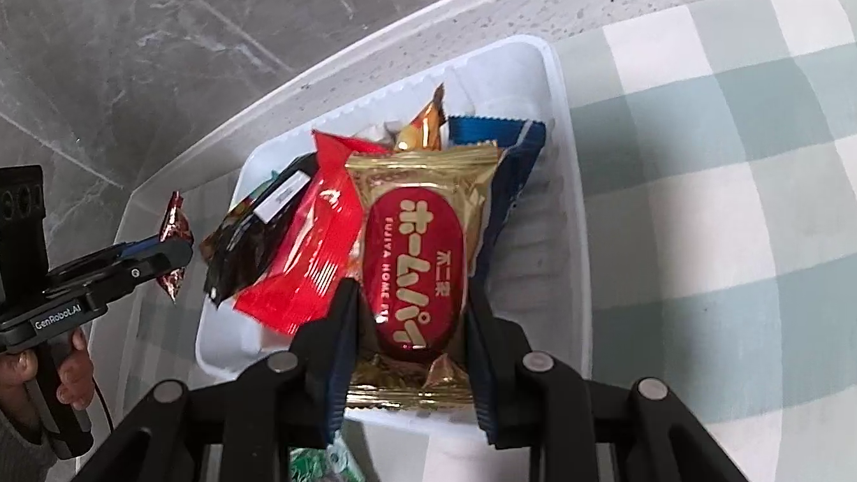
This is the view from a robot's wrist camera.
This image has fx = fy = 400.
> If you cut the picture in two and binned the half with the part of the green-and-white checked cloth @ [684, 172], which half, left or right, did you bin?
Right.
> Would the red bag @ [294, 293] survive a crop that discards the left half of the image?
No.
